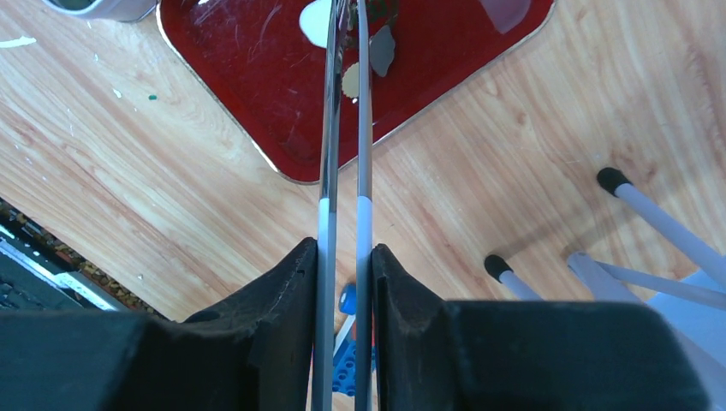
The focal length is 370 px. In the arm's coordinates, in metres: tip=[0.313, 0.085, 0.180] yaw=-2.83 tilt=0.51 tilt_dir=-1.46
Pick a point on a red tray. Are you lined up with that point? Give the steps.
Red tray: at (238, 38)
Where the gripper would land: (331, 150)
Offset right in the picture ~ -0.064 m
Offset up in the picture ~ 0.086 m
Picture right, in the arm's axes = (cos(yaw), sin(yaw)) = (cos(-2.83), sin(-2.83)) = (-0.952, -0.307)
Picture up, in the arm's axes = (-sin(yaw), cos(yaw)) = (0.307, -0.952)
Move = offset right * picture right + offset up * picture up = -0.064 * (-0.952, -0.307) + 0.086 * (0.307, -0.952) = (0.087, -0.062) m
Target = tip + move = (0.313, 0.085) + (0.087, -0.062) = (0.400, 0.023) m
Distance to move = sqrt(0.087**2 + (-0.062)**2) = 0.107 m
Lined up (within 0.02 m)? 0.107 >= 0.02, so no
